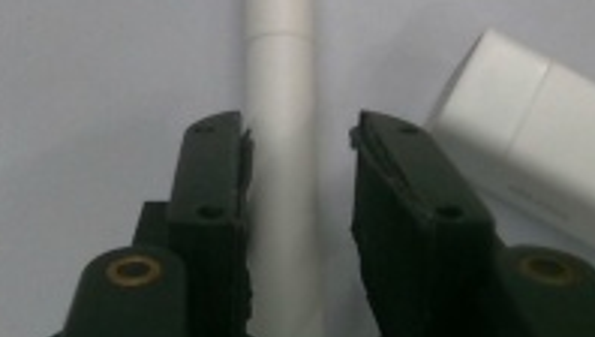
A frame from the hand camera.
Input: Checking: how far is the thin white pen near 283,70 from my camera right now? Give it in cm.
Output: Approx. 10.1 cm.
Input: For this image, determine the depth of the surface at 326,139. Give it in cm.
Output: Approx. 12.3 cm.
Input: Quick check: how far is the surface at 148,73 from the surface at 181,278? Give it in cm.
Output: Approx. 6.4 cm.
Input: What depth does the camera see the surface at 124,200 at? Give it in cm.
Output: Approx. 11.7 cm.
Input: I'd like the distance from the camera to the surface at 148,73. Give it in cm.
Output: Approx. 12.3 cm.
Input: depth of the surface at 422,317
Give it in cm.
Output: Approx. 7.6 cm.
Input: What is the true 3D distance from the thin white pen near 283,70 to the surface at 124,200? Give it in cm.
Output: Approx. 3.9 cm.
